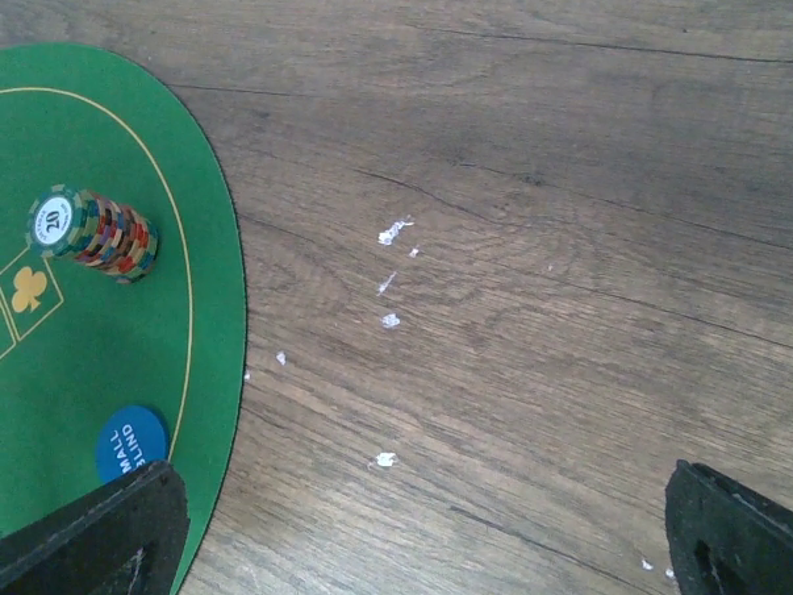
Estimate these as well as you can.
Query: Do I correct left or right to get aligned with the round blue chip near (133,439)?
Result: Left.
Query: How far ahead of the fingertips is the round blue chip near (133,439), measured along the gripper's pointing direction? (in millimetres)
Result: 152 millimetres.
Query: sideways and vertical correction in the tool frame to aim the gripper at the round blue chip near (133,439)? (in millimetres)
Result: 162 millimetres to the left; 115 millimetres down.
